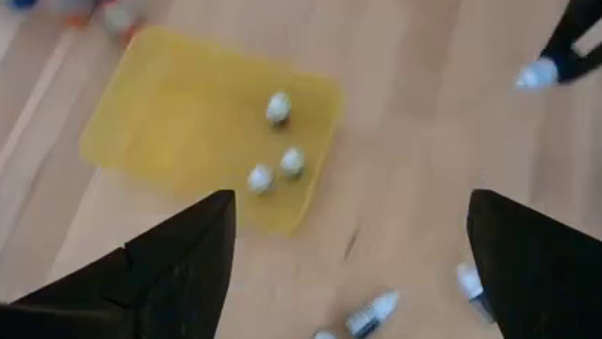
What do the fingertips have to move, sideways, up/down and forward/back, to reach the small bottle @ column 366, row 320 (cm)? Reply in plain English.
About 4.4 centimeters to the right, 21.1 centimeters down and 20.4 centimeters forward.

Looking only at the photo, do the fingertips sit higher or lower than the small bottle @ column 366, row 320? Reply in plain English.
In the photo, the fingertips appear higher than the small bottle @ column 366, row 320.

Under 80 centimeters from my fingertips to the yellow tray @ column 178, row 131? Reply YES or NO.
YES.

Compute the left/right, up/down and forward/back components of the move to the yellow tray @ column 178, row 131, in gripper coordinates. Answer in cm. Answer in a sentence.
The hand-frame displacement from the fingertips to the yellow tray @ column 178, row 131 is 12.1 centimeters to the left, 9.8 centimeters down and 32.5 centimeters forward.

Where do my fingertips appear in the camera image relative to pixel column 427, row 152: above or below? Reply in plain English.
In the camera image, the fingertips are below pixel column 427, row 152.

